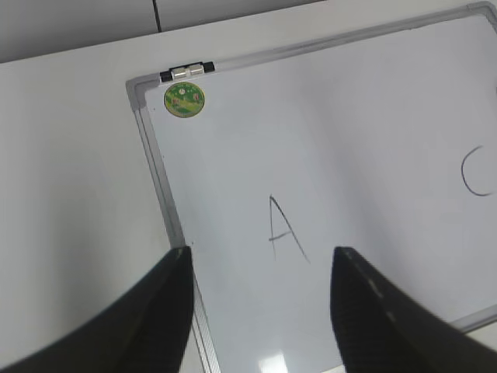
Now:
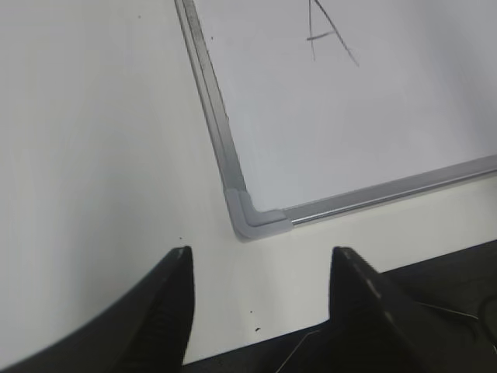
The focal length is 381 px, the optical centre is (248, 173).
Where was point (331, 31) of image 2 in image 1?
[288, 231]
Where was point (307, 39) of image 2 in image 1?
[269, 239]
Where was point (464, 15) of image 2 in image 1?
[391, 212]
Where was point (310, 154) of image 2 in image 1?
[273, 348]
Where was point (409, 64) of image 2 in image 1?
hidden
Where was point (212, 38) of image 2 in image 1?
[192, 242]
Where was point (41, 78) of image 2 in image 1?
[46, 287]
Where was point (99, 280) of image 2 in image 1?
out of view
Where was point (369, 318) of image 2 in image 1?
on the gripper
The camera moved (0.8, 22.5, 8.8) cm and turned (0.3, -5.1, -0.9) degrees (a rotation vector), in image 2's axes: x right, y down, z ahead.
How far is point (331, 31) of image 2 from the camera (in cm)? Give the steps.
In image 1: (288, 231)
Lens distortion: small
With the camera's turn undone = (288, 231) rotated by (-0.3, 5.1, 0.9) degrees = (322, 235)
Shift in y = 235 − 31 = 204 px
Pixels from centre = 235 − 173 = 62 px
Depth = (focal length × move down − pixels from centre × move ahead) / shift = (381 × 22.5 − 62 × 8.8) / 204 = (8572.5 − 545.6) / 204 = 8026.9 / 204 = 39.3 cm
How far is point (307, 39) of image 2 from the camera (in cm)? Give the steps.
In image 1: (269, 239)
Lens distortion: small
With the camera's turn undone = (269, 239) rotated by (-0.3, 5.1, 0.9) degrees = (302, 242)
Shift in y = 242 − 39 = 203 px
Pixels from centre = 242 − 173 = 69 px
Depth = (focal length × move down − pixels from centre × move ahead) / shift = (381 × 22.5 − 69 × 8.8) / 203 = (8572.5 − 607.2) / 203 = 7965.3 / 203 = 39.2 cm
